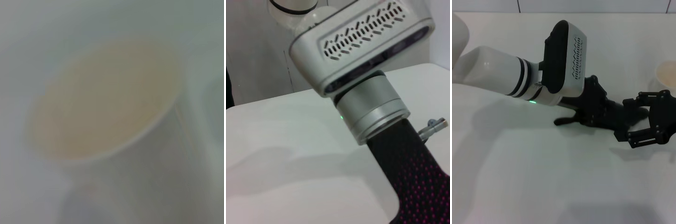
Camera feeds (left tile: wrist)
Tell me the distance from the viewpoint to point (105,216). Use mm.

324

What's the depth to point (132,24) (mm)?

428

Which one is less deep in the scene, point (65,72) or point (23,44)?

point (65,72)

